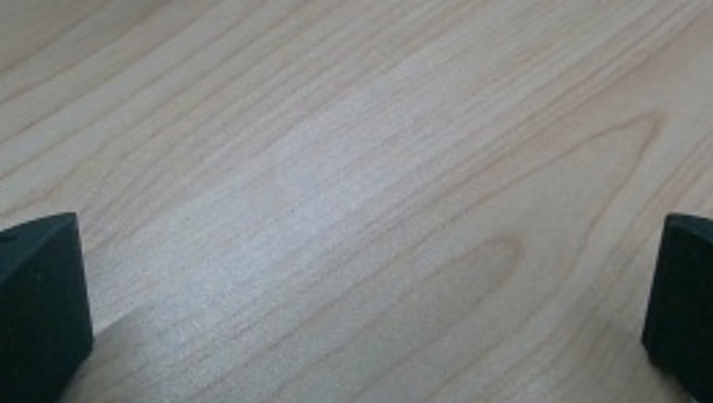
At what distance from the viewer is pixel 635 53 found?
11.4 cm

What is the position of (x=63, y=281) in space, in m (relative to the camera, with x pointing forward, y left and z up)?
(0.059, 0.030, -0.008)

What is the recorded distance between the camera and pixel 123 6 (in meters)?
0.114

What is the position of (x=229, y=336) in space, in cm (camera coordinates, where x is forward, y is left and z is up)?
(7.4, 1.6, -1.7)

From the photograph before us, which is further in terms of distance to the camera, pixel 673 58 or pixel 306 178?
pixel 673 58

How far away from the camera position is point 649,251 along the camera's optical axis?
87 millimetres

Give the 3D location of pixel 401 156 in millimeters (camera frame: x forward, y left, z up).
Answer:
(95, -7, 7)

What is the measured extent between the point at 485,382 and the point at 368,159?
3.8cm

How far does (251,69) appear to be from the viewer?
105 mm

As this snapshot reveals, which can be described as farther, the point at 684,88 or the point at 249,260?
the point at 684,88

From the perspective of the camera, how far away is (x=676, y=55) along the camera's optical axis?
115 millimetres

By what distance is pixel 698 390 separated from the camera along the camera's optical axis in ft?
0.221

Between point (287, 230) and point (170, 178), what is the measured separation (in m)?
0.021

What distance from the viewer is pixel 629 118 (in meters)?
0.103

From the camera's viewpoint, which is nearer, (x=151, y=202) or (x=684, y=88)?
(x=151, y=202)

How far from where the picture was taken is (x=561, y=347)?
3.04 inches

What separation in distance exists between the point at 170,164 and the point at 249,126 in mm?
14

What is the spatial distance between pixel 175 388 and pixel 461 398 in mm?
34

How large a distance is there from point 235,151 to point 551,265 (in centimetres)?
5.0

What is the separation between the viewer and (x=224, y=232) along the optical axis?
8.4 cm
